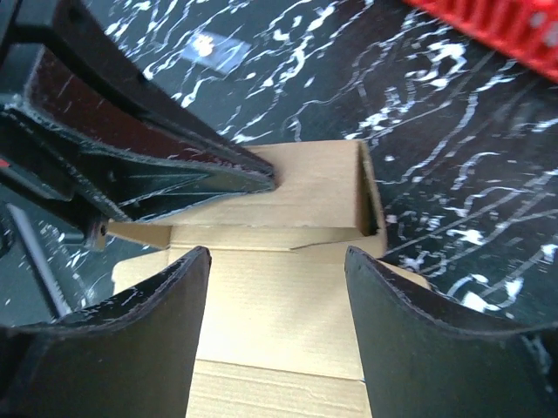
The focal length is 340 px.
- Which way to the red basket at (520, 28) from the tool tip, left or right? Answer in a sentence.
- From the hand's current position, the red basket at (520, 28) is to the right.
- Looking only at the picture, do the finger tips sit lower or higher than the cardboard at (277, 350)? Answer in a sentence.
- The finger tips are higher in the picture.
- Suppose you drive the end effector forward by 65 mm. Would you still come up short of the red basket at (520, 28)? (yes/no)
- yes
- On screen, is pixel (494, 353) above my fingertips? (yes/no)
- No.
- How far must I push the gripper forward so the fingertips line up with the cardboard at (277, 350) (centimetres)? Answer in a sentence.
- The axial distance from the jaws to the cardboard at (277, 350) is 0.6 cm.
